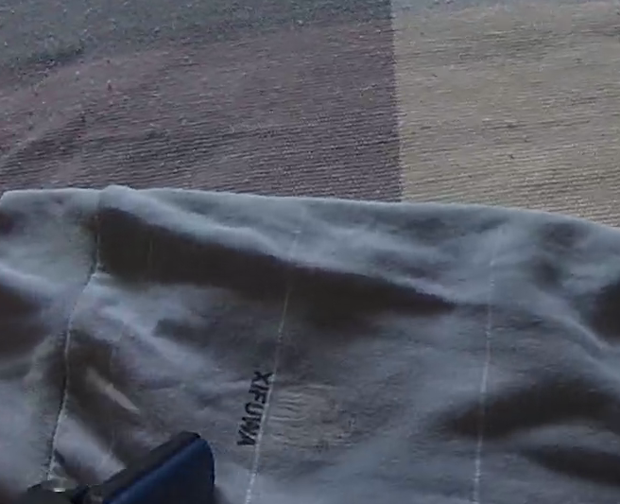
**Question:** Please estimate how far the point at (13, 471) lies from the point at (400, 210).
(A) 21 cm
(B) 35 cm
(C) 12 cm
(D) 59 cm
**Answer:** (C)

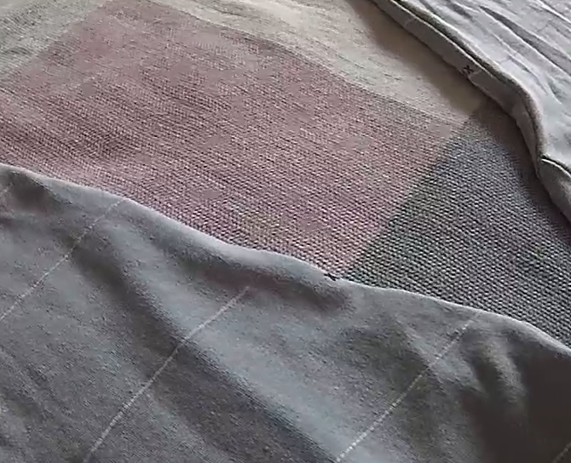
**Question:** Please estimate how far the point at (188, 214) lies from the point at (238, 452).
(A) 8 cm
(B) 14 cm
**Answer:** (A)

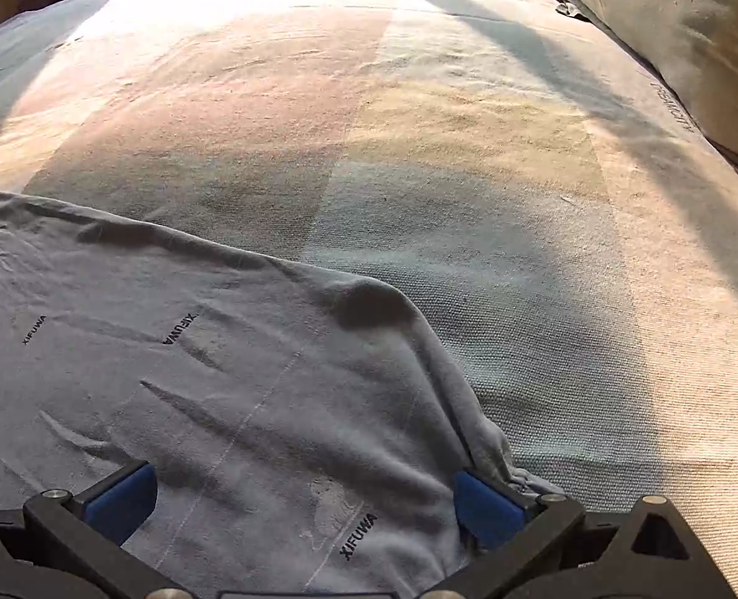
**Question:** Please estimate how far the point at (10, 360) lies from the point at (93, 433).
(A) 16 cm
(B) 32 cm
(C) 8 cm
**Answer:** (C)

